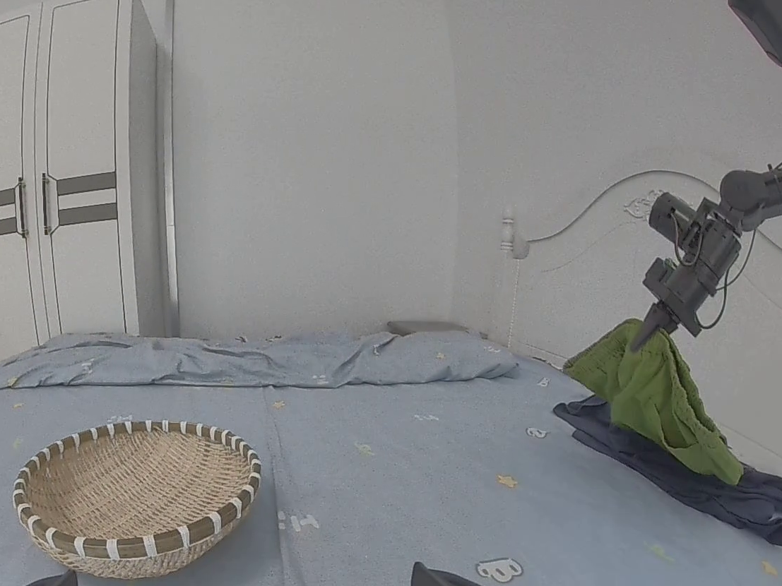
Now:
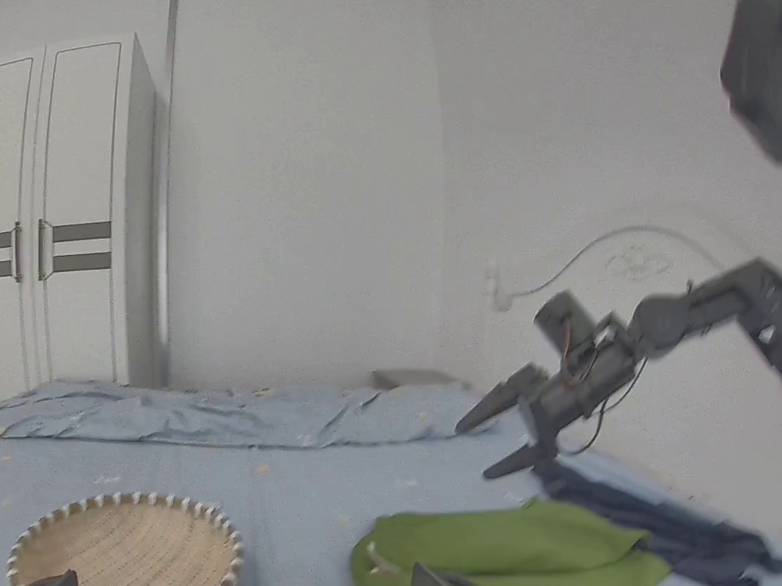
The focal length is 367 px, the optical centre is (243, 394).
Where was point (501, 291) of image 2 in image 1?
[518, 238]
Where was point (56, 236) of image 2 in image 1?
[61, 189]
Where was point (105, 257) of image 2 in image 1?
[111, 208]
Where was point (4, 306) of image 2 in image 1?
[11, 268]
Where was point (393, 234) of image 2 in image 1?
[405, 182]
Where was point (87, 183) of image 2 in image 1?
[90, 135]
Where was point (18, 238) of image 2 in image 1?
[21, 194]
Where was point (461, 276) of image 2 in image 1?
[476, 224]
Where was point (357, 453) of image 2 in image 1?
[374, 391]
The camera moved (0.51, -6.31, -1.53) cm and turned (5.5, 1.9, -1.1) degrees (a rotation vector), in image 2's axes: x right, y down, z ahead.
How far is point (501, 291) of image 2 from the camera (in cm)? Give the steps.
Same point in image 1: (518, 238)
Lens distortion: too large to triangulate
Depth by eye: about 131.5 cm
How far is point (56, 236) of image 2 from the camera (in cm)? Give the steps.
Same point in image 1: (61, 189)
Lens distortion: too large to triangulate
Depth by eye: about 126.8 cm
